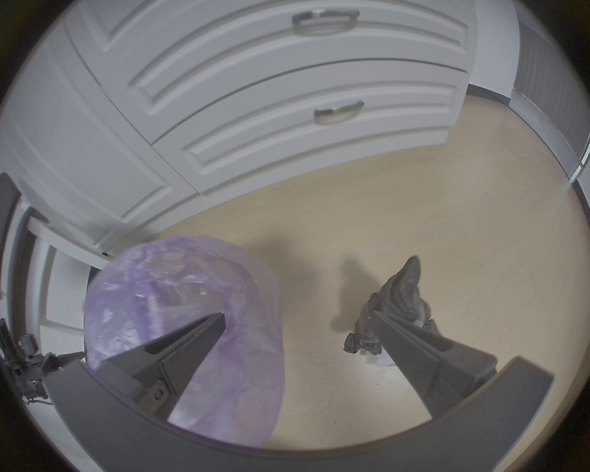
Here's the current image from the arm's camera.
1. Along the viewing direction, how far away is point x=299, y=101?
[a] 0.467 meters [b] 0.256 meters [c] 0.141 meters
b
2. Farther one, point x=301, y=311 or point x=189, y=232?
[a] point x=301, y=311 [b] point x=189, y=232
b
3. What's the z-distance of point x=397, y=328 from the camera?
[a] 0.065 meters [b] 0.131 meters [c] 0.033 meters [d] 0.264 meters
a
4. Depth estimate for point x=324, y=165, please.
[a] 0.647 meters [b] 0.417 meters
b
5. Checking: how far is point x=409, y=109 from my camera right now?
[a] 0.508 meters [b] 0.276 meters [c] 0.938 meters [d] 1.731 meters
b
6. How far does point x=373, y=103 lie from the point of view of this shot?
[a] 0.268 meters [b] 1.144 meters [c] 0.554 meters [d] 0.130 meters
a
